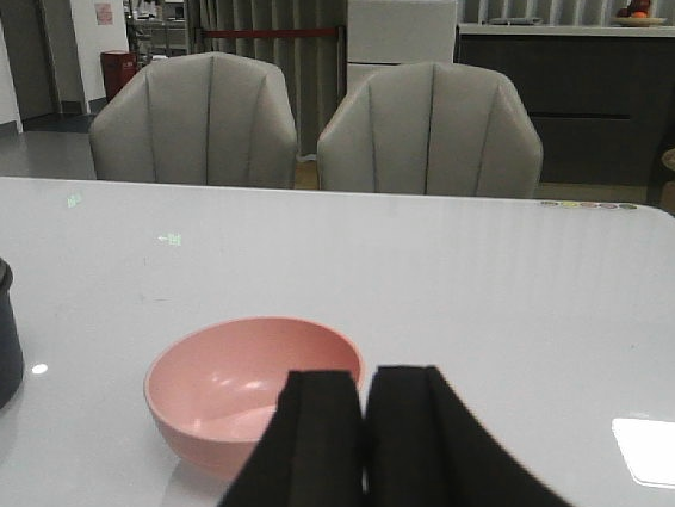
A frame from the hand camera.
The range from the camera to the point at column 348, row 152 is 128.3 cm.
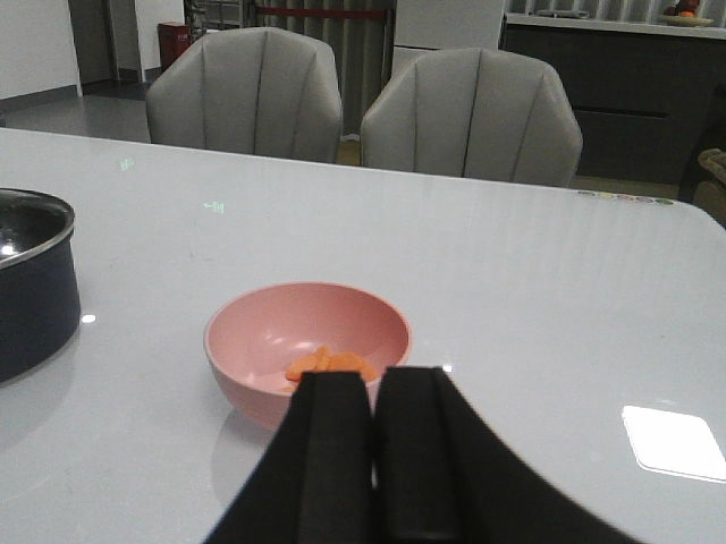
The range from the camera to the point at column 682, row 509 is 32.6 cm.
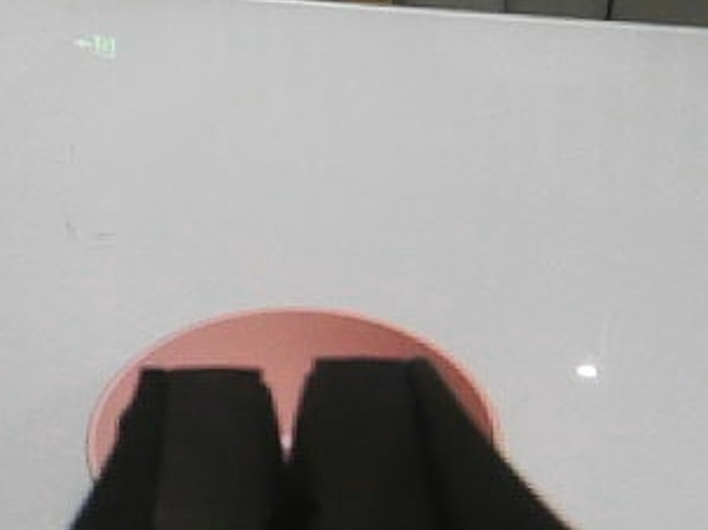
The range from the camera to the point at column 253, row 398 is 11.0 cm.
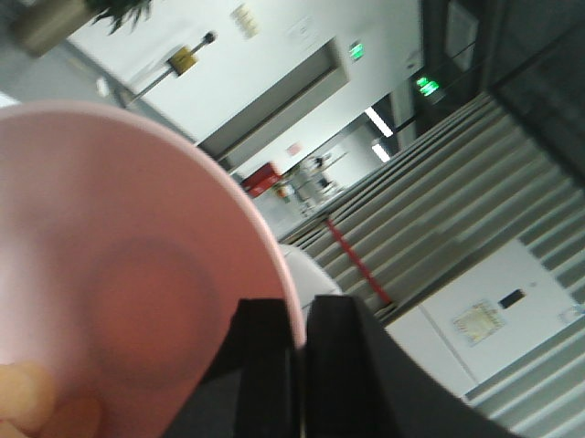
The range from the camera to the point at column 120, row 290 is 18.6 cm.
